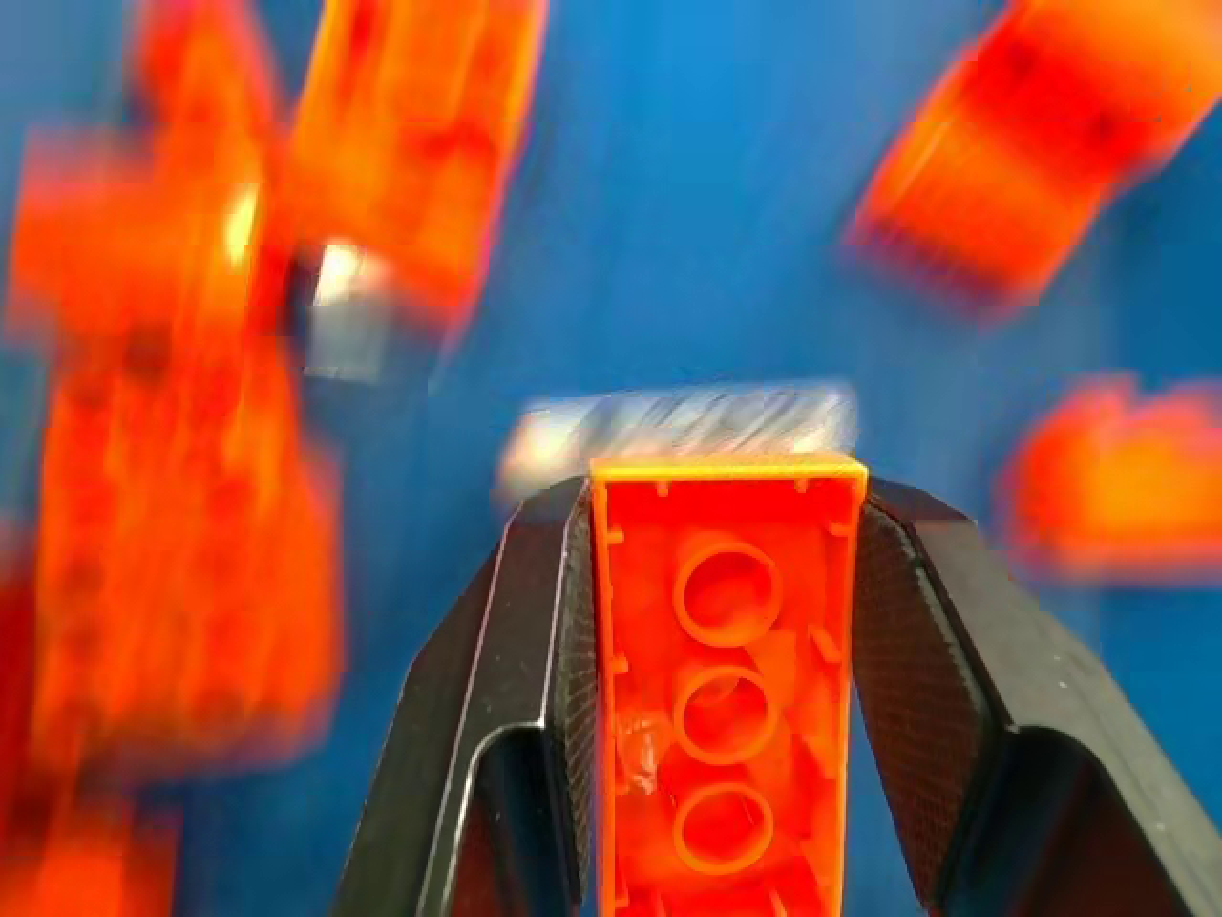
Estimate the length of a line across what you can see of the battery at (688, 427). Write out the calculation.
Actual size: about 5.8 cm
Edges: (501, 458), (854, 401)
Size in the image = sqrt((854 - 501)^2 + (458 - 401)^2) = 358 px
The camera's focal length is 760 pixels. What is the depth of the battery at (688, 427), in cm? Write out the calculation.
Distance = focal length * actual size / size in the image = 760 * 5.8 / 358 = 12.3 cm
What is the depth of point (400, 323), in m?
0.12
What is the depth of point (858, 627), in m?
0.09
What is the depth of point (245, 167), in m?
0.11
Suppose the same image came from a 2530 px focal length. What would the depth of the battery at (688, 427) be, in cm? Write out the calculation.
Distance = focal length * actual size / size in the image = 2530 * 5.8 / 358 = 41.0 cm
